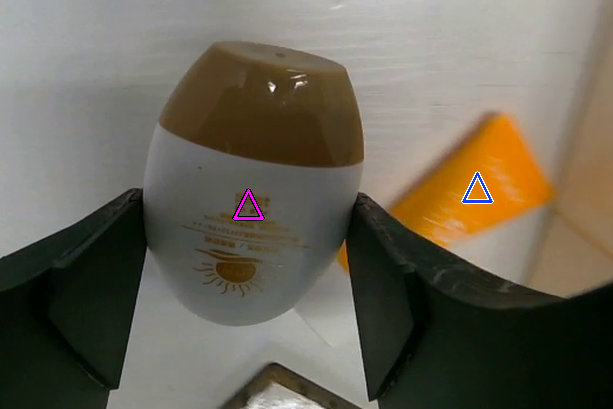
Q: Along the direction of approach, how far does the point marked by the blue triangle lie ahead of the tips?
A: 2.0 centimeters
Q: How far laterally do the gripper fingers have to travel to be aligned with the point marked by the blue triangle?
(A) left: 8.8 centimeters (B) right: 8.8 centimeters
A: B
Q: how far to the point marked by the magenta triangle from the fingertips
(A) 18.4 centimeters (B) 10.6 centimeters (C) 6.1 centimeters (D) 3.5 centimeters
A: D
